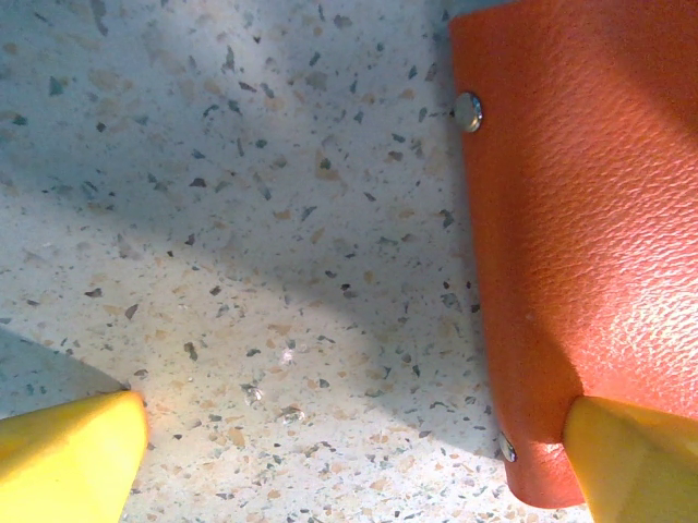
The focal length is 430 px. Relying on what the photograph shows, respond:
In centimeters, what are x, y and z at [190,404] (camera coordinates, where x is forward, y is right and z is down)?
(9.4, -3.5, 3.2)

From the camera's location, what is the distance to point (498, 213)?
0.07 m

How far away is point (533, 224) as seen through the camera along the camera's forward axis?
71 mm

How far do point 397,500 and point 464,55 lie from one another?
0.10 m

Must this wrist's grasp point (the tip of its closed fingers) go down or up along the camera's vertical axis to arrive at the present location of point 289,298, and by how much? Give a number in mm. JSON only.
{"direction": "up", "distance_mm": 27}

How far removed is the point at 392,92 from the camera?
0.243 feet

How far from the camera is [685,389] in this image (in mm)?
87

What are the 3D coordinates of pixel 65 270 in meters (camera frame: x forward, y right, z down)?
(0.081, -0.054, 0.002)

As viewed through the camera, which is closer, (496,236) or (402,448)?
(496,236)

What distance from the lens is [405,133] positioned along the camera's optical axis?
0.251 ft

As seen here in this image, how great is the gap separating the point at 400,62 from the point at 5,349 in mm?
95

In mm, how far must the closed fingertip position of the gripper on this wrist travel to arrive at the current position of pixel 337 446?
13

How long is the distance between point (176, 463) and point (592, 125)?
10.9 centimetres

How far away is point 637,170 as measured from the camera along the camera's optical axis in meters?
0.07

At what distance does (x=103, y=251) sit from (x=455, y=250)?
68 millimetres

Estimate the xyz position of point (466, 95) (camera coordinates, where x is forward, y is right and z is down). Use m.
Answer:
(0.067, 0.019, -0.026)

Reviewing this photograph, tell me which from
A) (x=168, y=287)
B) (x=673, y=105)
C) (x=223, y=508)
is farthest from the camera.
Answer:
(x=223, y=508)

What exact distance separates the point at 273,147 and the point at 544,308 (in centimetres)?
5.7

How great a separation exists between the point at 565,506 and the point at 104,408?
0.10 m

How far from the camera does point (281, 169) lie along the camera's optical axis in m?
0.08

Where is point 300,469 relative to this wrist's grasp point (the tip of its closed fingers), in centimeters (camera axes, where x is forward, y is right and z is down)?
(1.0, -1.3, 1.6)

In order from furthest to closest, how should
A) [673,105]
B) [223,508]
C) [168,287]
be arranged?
[223,508] → [168,287] → [673,105]

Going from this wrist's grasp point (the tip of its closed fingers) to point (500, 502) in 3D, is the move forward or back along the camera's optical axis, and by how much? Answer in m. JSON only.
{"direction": "forward", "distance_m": 0.019}

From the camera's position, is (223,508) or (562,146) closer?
(562,146)

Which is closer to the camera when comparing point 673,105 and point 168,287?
point 673,105

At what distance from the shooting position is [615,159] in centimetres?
6.6

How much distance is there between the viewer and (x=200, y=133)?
7.4 cm
